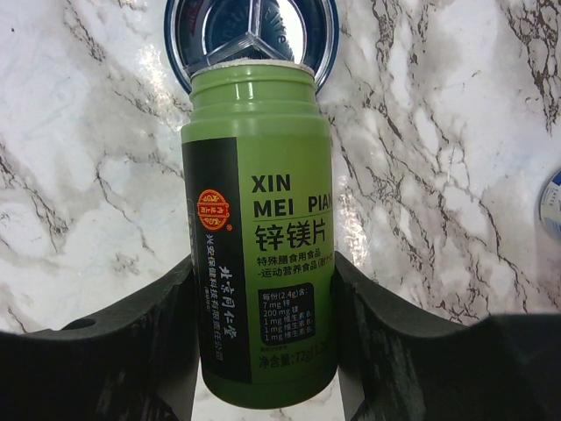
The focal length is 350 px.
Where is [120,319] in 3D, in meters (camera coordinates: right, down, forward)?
(-0.037, 0.024, 0.077)

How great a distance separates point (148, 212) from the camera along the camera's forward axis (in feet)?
0.610

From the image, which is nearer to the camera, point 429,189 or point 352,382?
point 352,382

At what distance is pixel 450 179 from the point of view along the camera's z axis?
0.581 feet

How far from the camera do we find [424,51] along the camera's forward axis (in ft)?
0.526

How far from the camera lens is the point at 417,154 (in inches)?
6.85

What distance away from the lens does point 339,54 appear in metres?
0.162

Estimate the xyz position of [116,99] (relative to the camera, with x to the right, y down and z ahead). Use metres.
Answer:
(-0.083, -0.056, 0.170)

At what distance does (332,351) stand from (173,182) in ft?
0.385

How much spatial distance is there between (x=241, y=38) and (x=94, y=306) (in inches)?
6.75

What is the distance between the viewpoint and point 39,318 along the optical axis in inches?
8.15

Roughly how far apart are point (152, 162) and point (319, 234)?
113 mm

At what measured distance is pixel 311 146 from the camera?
0.100 meters

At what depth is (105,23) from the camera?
16.0cm

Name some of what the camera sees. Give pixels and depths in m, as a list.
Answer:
- blue dish (250, 31): 0.154 m
- green bottle (259, 228): 0.096 m

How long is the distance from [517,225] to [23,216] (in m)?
0.270

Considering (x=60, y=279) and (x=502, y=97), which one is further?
(x=60, y=279)

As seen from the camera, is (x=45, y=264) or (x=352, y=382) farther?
(x=45, y=264)
